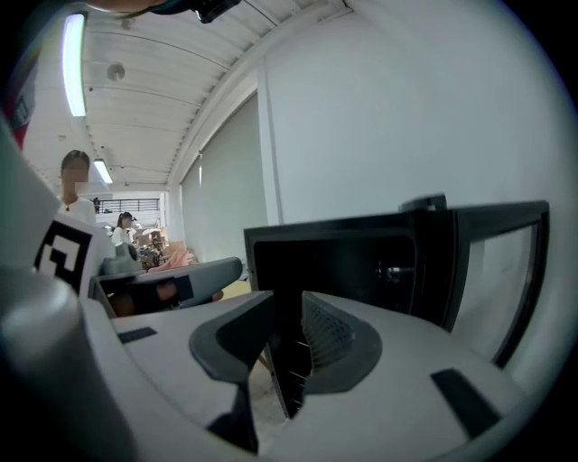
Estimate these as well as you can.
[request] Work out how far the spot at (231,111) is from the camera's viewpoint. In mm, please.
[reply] 1324 mm
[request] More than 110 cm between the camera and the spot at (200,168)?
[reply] Yep
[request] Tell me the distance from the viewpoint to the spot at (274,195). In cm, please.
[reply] 77.6 cm
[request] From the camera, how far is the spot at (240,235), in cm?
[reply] 134.8 cm
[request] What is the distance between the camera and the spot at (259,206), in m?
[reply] 1.131 m
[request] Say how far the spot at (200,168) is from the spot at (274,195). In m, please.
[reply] 2.129 m
